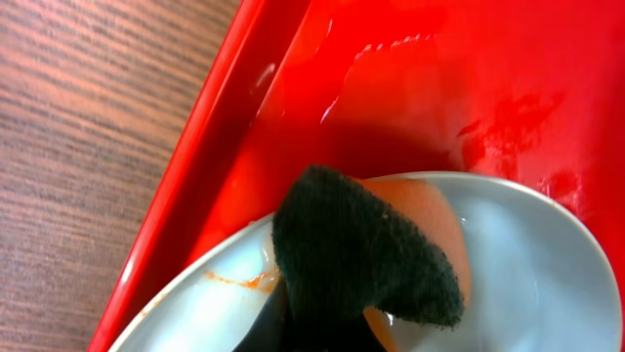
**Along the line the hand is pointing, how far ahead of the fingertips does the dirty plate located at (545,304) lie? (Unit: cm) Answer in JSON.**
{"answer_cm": 1.6}

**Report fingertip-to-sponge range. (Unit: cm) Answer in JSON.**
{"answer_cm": 3.3}

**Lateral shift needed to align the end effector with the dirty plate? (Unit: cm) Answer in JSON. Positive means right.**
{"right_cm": 9.0}

